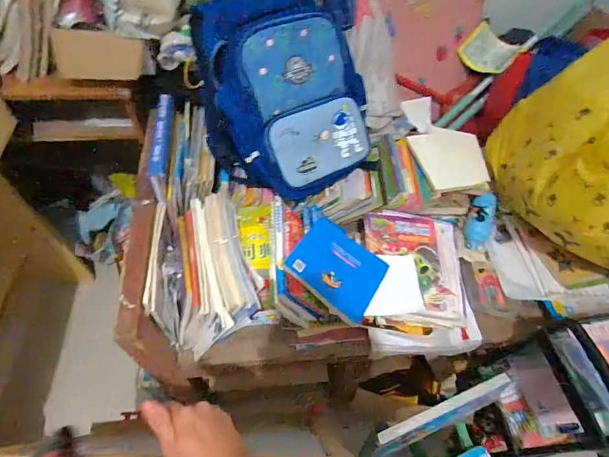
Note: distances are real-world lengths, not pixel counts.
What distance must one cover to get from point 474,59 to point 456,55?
99 millimetres

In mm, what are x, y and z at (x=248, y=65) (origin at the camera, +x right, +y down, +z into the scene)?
(-109, -316, 712)

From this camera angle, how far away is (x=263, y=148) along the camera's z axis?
76.1 cm

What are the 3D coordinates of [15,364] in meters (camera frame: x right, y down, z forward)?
(-0.886, 0.416, 1.128)

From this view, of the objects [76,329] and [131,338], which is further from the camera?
[76,329]

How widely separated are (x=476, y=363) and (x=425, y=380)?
5.79 inches

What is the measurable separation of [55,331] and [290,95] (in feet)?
3.665

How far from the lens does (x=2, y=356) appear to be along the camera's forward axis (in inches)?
43.33

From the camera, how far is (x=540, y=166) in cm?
78.6

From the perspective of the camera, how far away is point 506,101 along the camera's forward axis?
1082mm

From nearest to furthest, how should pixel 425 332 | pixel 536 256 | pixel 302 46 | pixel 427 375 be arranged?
pixel 302 46 → pixel 425 332 → pixel 536 256 → pixel 427 375

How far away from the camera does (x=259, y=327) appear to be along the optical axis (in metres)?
0.827

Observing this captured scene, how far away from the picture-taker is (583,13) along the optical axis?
3.966 feet

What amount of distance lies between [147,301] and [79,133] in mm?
611

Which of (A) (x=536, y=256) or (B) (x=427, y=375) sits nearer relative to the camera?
(A) (x=536, y=256)

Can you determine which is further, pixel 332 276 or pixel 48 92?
pixel 48 92

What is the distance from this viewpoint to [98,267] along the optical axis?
133.3 cm

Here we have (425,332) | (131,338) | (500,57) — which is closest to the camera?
(131,338)

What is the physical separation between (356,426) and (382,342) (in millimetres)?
292

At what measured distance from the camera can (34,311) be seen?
1.195m

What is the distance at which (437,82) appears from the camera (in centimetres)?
123.8

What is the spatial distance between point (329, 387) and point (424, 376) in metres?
0.307

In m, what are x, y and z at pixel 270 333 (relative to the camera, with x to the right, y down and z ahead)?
(-0.077, 0.235, 0.826)
